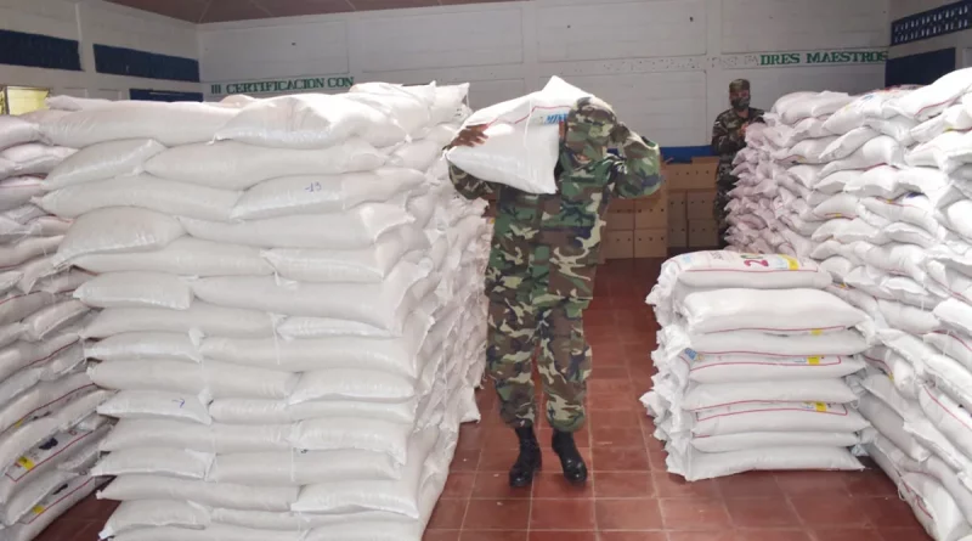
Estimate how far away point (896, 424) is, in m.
2.951
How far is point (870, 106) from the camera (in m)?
3.381
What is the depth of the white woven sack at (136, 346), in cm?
256.2
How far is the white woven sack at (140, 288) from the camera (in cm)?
251.0
